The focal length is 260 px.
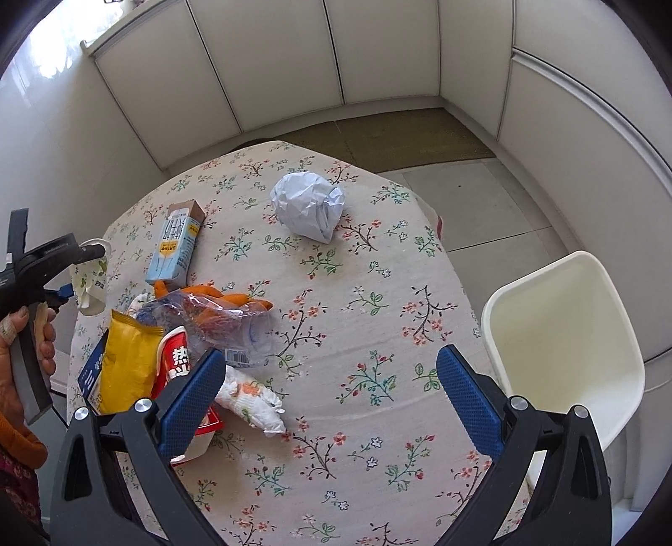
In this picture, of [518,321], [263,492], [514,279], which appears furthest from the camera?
[514,279]

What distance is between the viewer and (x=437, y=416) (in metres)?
0.173

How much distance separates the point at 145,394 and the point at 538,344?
0.442m

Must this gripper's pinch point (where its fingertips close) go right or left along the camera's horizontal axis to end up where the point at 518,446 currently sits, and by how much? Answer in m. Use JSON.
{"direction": "right", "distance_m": 0.048}

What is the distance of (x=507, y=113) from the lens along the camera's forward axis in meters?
0.485

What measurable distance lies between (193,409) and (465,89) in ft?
3.302

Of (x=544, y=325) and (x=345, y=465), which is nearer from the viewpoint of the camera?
(x=345, y=465)

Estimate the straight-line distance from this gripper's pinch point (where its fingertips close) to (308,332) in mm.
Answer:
103

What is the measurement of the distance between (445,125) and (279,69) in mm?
631

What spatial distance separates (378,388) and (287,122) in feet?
3.179

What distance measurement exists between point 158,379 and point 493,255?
642 mm

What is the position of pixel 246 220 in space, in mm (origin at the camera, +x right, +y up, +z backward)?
(-107, 73, -312)

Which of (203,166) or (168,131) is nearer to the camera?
(203,166)

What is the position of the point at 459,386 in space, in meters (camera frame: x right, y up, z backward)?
(0.049, -0.041, -0.084)

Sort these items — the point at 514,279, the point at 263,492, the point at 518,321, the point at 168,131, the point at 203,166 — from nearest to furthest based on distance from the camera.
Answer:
1. the point at 263,492
2. the point at 518,321
3. the point at 203,166
4. the point at 514,279
5. the point at 168,131

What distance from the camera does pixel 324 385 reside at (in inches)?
8.03

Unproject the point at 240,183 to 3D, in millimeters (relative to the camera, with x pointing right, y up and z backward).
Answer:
(-134, 140, -351)

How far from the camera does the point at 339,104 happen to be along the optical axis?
805mm

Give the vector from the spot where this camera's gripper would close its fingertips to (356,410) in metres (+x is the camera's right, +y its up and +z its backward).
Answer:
(0.019, -0.070, -0.060)

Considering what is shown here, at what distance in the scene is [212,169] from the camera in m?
0.387

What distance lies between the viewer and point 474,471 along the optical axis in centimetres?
14.0

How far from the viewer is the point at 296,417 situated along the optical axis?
0.193 meters

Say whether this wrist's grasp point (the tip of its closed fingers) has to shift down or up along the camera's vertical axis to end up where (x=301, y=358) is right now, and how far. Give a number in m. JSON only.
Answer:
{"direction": "down", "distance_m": 0.034}

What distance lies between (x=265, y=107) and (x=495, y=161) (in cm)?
81.7

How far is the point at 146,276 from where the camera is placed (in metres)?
0.260

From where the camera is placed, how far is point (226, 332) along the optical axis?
0.206m

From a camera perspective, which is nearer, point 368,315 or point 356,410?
point 356,410
